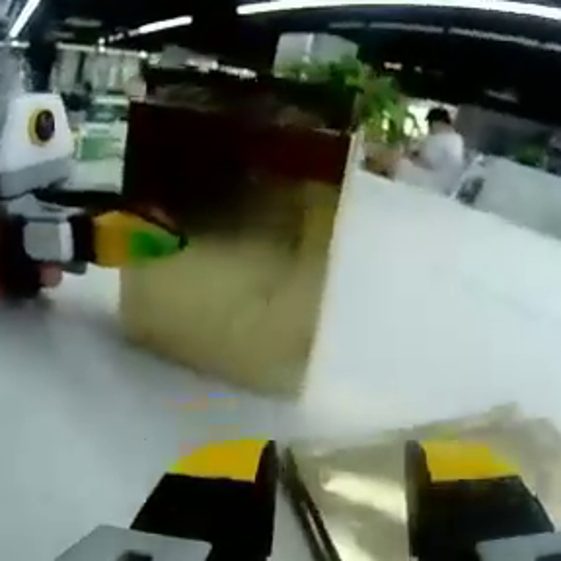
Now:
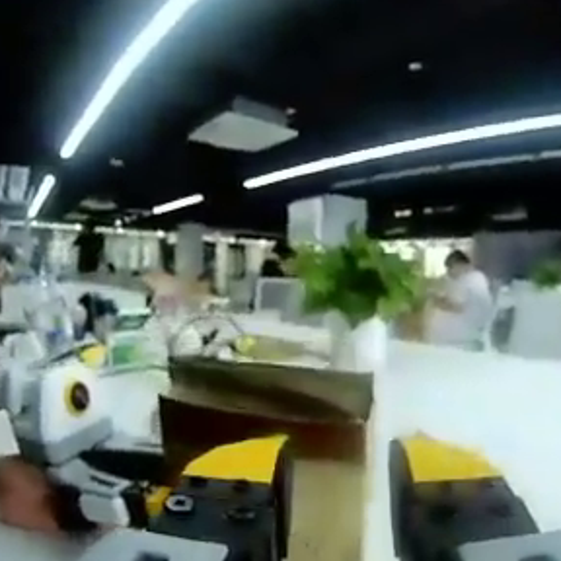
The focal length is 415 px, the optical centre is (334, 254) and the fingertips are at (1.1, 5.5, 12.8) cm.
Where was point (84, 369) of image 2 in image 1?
[55, 100]
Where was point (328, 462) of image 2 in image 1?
[298, 185]
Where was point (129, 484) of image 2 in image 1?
[78, 210]
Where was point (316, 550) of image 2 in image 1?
[270, 300]
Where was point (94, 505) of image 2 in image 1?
[39, 236]
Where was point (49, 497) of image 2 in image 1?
out of view
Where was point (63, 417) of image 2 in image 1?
[23, 146]
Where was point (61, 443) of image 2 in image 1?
[17, 173]
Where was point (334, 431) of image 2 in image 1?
[313, 144]
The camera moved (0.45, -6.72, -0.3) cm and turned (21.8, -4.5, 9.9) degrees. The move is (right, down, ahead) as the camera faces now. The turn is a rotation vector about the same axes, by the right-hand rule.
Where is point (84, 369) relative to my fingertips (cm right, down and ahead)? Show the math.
Same point in image 1: (55, 100)
Lens distortion: too large to triangulate
Depth by eye ≈ 26.4 cm
Right of the camera ≈ -18.9 cm
Down from the camera ≈ 8.7 cm
From the fingertips = (right, down, depth) − fingertips = (-18.9, 8.7, 26.4) − (1.1, 5.5, 12.8) = (-20.0, 3.2, 13.6) cm
Between the fingers? no
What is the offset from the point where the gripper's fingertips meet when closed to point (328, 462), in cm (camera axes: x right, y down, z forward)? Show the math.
Same point in image 1: (298, 185)
Lens distortion: too large to triangulate
Depth by eye ≈ 19.8 cm
Right of the camera ≈ -0.3 cm
Down from the camera ≈ 10.9 cm
From the fingertips = (right, down, depth) − fingertips = (-0.3, 10.9, 19.8) − (1.1, 5.5, 12.8) = (-1.4, 5.4, 7.0) cm
Between the fingers? no
